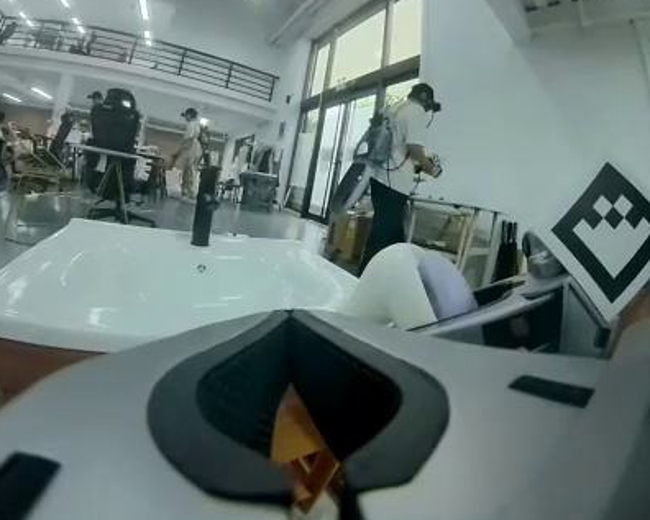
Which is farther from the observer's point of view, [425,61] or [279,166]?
[279,166]

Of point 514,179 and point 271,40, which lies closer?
point 514,179

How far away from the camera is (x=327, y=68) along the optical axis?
13.675ft

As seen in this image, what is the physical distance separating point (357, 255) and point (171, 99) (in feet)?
18.33

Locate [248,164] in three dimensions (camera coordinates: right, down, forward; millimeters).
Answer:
(-1808, -2239, 5390)

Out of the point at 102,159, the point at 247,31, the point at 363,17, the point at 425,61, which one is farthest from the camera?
the point at 247,31

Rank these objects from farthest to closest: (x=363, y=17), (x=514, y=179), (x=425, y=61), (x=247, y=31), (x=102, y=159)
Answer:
(x=247, y=31) > (x=363, y=17) > (x=425, y=61) > (x=514, y=179) > (x=102, y=159)

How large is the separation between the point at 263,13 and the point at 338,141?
4.25 meters

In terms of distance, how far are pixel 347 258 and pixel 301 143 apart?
3716 mm

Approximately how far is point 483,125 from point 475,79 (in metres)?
0.51

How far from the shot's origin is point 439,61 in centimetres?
215.1

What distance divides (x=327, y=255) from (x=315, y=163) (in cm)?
280.1

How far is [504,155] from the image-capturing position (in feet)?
6.14

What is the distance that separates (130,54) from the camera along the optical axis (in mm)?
3191

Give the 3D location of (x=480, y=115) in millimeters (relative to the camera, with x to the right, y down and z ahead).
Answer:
(1557, -1277, 1967)

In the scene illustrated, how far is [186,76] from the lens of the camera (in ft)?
13.45

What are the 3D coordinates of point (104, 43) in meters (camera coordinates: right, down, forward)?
(-4.857, -4.545, 2.726)

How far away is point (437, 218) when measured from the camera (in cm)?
205.0

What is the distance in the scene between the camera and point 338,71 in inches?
155.97

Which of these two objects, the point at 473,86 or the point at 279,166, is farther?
the point at 279,166

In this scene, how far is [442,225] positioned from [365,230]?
0.73 meters

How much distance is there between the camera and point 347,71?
12.431ft

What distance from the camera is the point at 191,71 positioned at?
4115 mm
